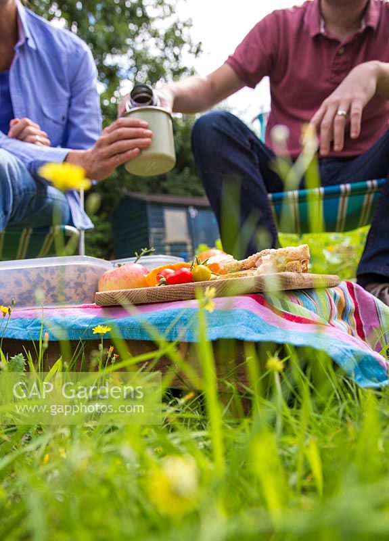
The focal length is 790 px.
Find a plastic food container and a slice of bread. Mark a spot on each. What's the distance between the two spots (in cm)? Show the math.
Plastic food container: at (149, 261), depth ≈ 137.4 cm
Slice of bread: at (279, 260), depth ≈ 106.3 cm
Gap in the image plane ≈ 19.2 cm
Depth gap = 137.4 − 106.3 = 31.1 cm
Straight-line distance = √(gap in the image plane² + depth gap²) = √(19.2² + 31.1²) = 36.5 cm
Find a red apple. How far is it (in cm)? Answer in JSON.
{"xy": [123, 277], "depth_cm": 118.9}
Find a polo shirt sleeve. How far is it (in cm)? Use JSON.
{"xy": [256, 52], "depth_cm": 172.3}
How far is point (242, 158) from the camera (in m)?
1.509
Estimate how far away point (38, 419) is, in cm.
87.1
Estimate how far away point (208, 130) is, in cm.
152.6
